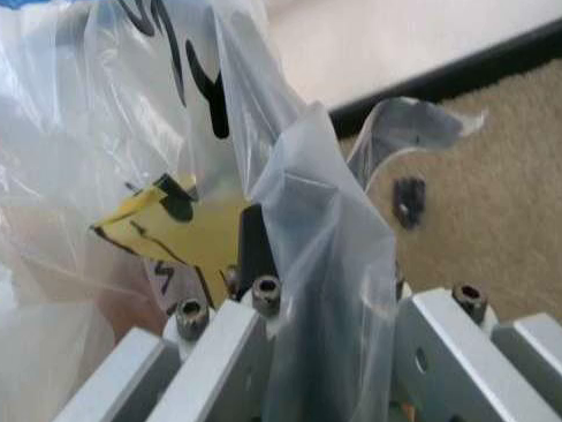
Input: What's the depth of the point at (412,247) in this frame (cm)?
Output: Its depth is about 48.9 cm.
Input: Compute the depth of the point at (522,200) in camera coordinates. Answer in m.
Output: 0.453 m.
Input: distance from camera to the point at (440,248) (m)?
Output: Maybe 0.472 m.
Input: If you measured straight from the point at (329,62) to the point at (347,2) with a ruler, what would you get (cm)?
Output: My estimate is 7.1 cm.
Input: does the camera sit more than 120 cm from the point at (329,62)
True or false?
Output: false
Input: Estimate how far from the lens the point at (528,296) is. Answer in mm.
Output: About 411 mm.
